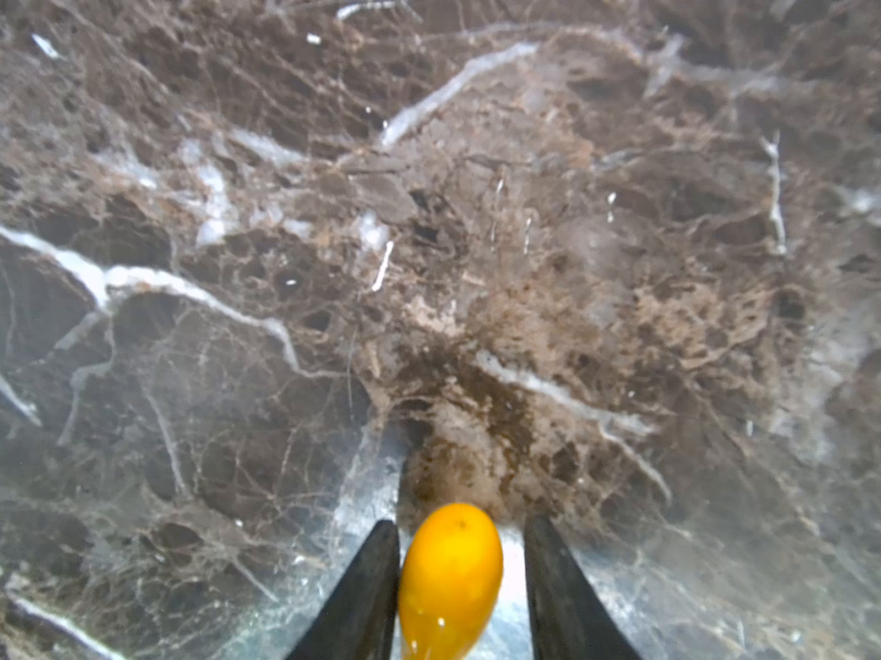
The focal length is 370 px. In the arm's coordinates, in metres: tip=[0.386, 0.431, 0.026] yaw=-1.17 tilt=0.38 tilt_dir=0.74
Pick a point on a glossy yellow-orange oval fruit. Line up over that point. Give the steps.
Glossy yellow-orange oval fruit: at (453, 560)
Where the gripper would land: (459, 538)
Gap right in the picture ≈ 0.001 m
Gap up in the picture ≈ 0.005 m (measured in the arm's xy plane; from this camera angle, the point appears below the landing spot)
Picture right, in the arm's axes = (cos(yaw), sin(yaw)) = (cos(-1.17), sin(-1.17)) = (0.390, -0.921)
Picture up, in the arm's axes = (-sin(yaw), cos(yaw)) = (0.921, 0.390)
Move = gap right × picture right + gap up × picture up = 0.001 × (0.390, -0.921) + 0.005 × (0.921, 0.390) = (0.005, 0.001) m
Goal = tip + move = (0.386, 0.431) + (0.005, 0.001) = (0.391, 0.432) m
Length of the move = √(0.005² + 0.001²) = 0.005 m
Already lined up (within 0.02 m)? 0.005 < 0.02, so yes
